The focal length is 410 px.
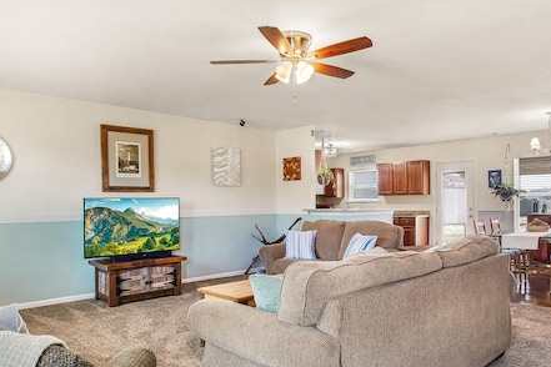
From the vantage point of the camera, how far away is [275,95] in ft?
15.9

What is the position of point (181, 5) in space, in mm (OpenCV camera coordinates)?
(-589, -1118, 2695)

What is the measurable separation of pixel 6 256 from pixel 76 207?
875 millimetres

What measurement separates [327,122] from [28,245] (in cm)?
436

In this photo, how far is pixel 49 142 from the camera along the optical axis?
15.7ft

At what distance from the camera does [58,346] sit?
0.89m

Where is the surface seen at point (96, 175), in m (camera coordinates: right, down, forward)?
(-2.19, -0.09, 5.11)

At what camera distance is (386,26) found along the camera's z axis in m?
2.98

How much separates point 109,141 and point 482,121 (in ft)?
17.7

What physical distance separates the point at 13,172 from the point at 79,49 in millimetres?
1947

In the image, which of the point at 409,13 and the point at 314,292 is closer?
the point at 314,292

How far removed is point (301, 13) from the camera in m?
2.77

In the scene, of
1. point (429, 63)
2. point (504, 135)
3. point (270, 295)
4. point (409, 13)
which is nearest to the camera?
point (270, 295)

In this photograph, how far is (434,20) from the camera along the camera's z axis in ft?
9.41

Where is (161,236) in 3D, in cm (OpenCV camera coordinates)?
(-142, 68, 513)

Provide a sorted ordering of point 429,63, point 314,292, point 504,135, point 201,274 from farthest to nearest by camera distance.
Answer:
point 504,135, point 201,274, point 429,63, point 314,292

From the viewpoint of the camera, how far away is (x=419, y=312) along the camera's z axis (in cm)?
194

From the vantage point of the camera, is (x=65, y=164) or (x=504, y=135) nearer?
(x=65, y=164)

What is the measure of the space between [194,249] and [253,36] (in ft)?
11.9

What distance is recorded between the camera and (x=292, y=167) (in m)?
6.80

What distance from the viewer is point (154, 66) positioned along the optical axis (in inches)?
152

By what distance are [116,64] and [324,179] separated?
3864 mm

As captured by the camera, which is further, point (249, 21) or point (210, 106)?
point (210, 106)
